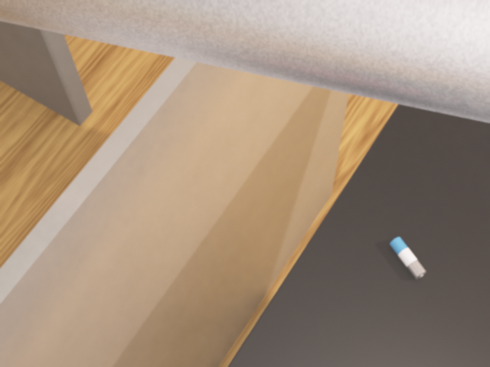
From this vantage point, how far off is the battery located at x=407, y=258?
85.7 centimetres.
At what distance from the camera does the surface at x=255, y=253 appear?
132.4 centimetres.
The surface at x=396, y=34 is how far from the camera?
25.7 centimetres.
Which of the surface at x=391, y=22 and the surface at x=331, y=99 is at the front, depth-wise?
The surface at x=391, y=22.
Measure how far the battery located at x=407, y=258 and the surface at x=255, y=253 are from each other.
49.7 centimetres.
